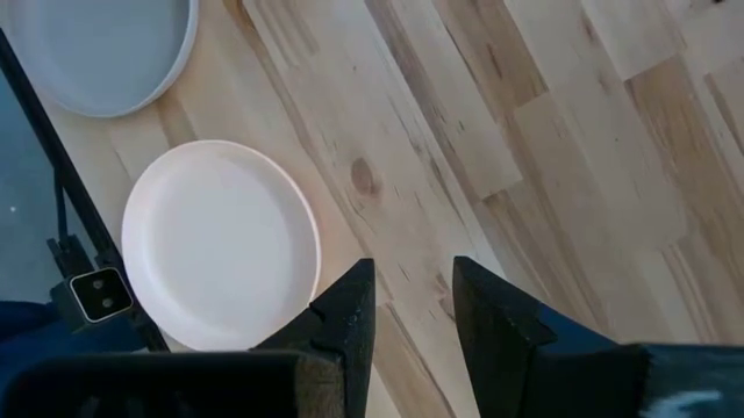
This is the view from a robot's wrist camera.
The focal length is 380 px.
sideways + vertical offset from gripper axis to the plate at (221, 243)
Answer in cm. left by 15.3 cm; down by 9.1 cm
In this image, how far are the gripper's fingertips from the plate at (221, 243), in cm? 27.6 cm
